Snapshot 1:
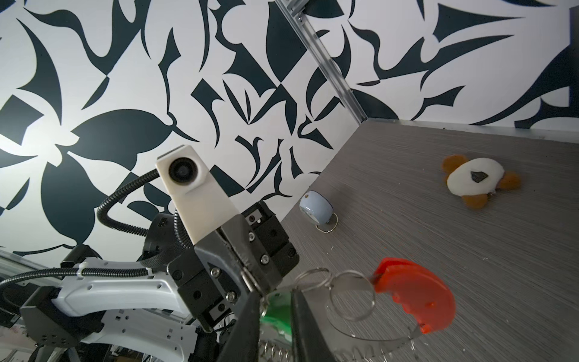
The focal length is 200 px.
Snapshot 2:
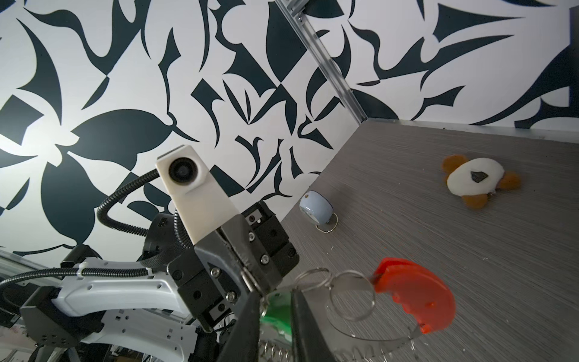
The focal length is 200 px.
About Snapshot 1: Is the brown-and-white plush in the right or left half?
right
